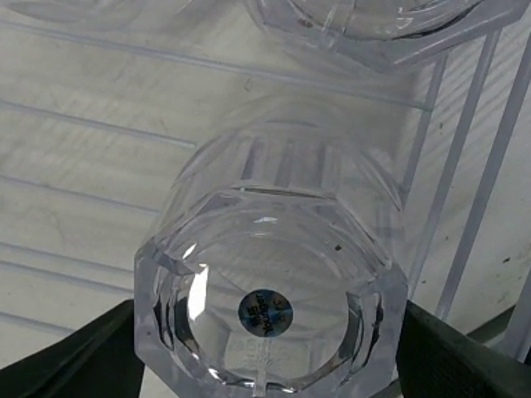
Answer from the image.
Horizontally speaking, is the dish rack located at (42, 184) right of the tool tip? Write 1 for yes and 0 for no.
0
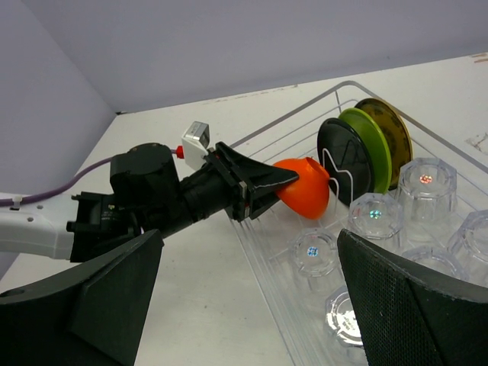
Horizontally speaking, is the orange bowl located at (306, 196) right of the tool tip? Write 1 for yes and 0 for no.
1
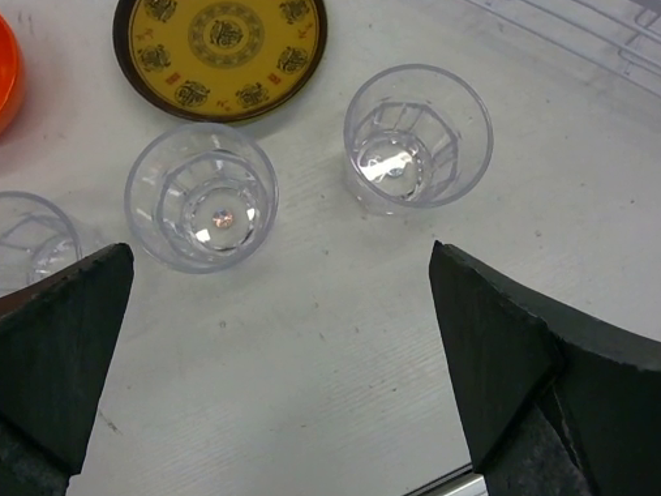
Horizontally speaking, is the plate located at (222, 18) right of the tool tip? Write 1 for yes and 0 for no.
0
